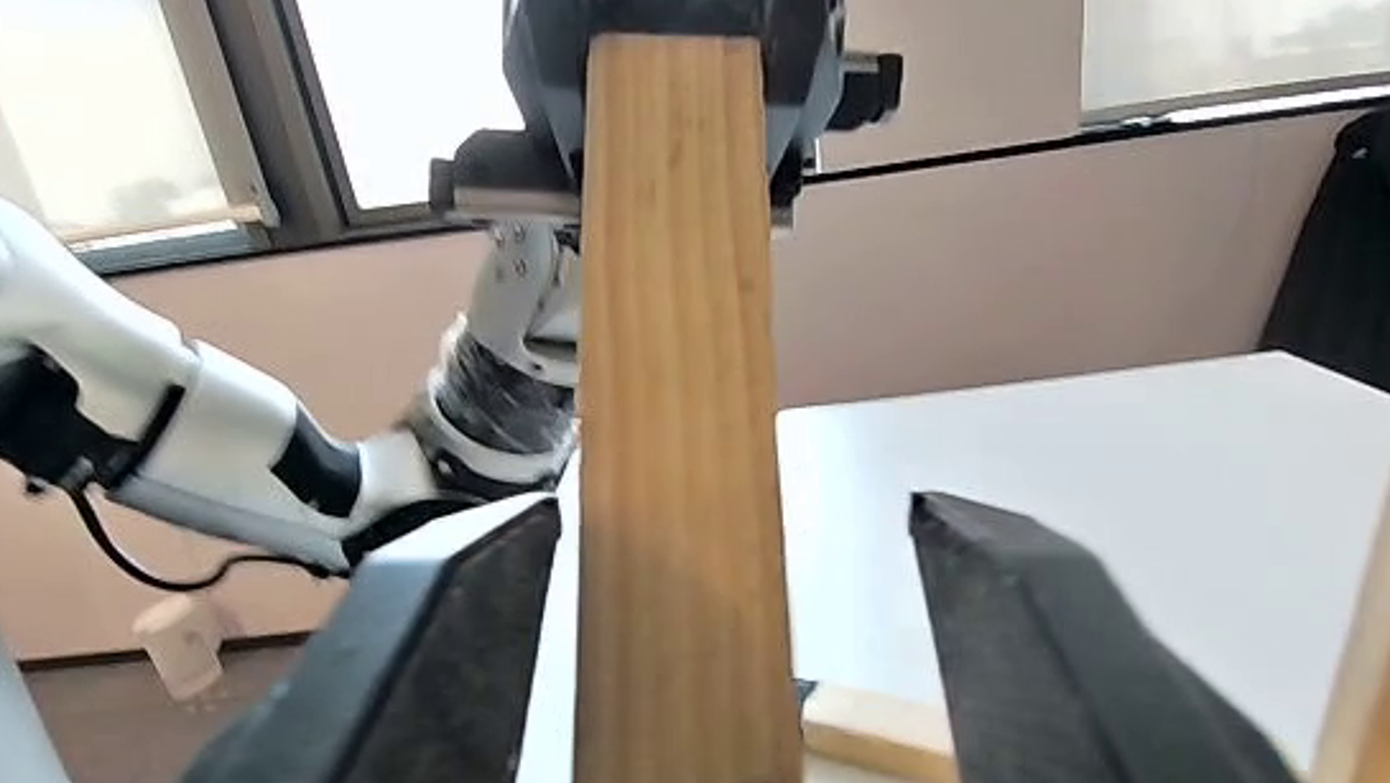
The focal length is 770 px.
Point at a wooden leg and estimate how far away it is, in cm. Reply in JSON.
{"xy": [684, 723], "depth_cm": 10.0}
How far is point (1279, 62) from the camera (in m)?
1.41
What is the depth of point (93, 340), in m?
0.30
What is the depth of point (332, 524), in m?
0.36
